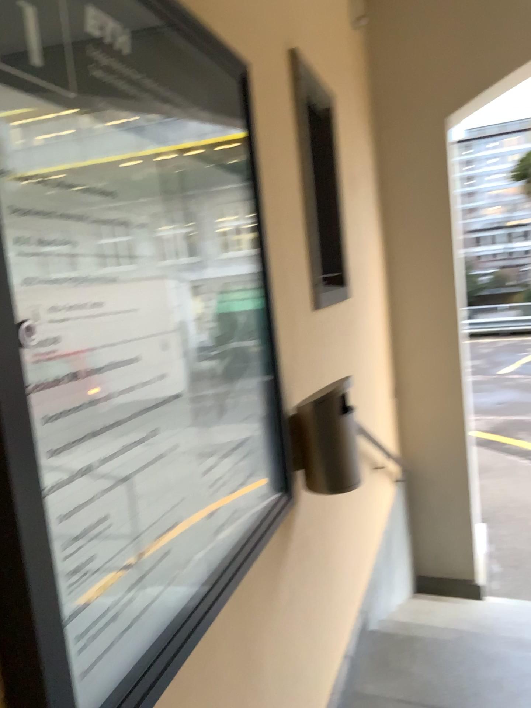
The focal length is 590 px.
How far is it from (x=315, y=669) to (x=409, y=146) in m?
3.17

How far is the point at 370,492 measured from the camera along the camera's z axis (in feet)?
9.22

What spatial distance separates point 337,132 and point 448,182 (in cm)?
130

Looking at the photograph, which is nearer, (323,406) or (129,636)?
(129,636)

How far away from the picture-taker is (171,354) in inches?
41.3

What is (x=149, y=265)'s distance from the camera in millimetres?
1004

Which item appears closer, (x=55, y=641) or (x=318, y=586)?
(x=55, y=641)

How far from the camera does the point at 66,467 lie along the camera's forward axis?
76 cm

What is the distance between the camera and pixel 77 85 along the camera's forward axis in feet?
2.91

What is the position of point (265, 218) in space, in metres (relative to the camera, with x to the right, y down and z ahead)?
(0.00, -0.39, 1.81)

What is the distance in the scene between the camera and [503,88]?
3.62 metres

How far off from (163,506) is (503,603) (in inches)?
128

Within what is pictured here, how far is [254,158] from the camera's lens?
1658 mm

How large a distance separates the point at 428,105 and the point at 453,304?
1.29 m

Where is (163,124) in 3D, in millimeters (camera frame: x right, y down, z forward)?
(-189, -414, 1104)

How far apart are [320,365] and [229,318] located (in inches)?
53.0

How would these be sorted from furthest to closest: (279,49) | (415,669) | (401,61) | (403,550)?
(401,61) → (403,550) → (415,669) → (279,49)

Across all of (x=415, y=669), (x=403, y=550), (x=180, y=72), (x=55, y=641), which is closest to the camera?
(x=55, y=641)

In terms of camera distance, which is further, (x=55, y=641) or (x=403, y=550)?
(x=403, y=550)

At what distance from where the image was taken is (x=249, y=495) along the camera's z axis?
1391mm

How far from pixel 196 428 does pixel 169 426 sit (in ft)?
0.41

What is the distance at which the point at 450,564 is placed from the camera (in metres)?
4.15

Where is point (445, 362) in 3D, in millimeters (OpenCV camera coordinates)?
(1219, 108, 3986)
